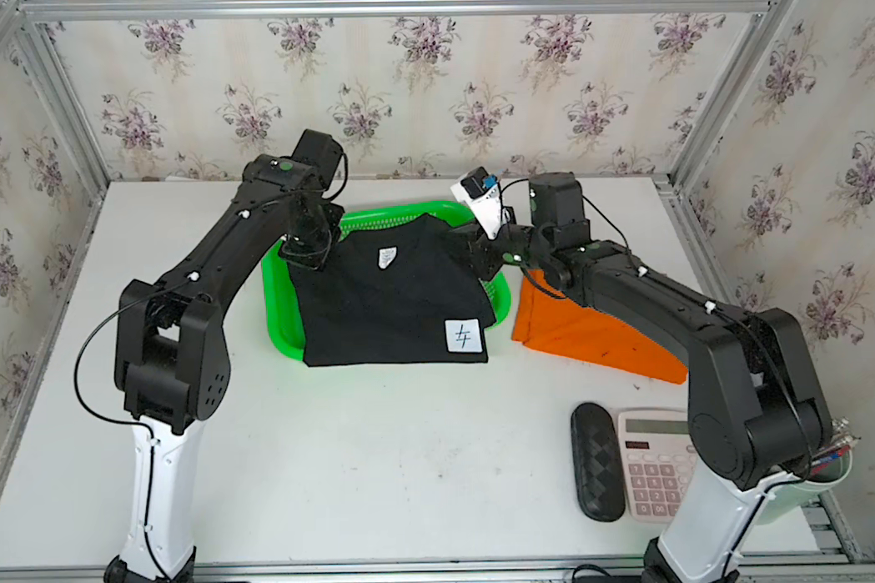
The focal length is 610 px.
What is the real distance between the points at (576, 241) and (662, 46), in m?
0.52
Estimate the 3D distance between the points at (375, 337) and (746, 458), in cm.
50.4
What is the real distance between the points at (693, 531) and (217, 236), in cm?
55.9
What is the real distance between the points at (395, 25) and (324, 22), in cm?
12.2
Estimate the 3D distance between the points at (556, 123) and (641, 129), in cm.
16.8
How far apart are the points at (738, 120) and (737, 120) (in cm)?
0.2
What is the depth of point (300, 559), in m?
0.80
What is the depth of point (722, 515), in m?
0.56
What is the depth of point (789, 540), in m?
0.80
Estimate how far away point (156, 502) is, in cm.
61.0
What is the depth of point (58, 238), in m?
1.12
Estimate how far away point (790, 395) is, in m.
0.51
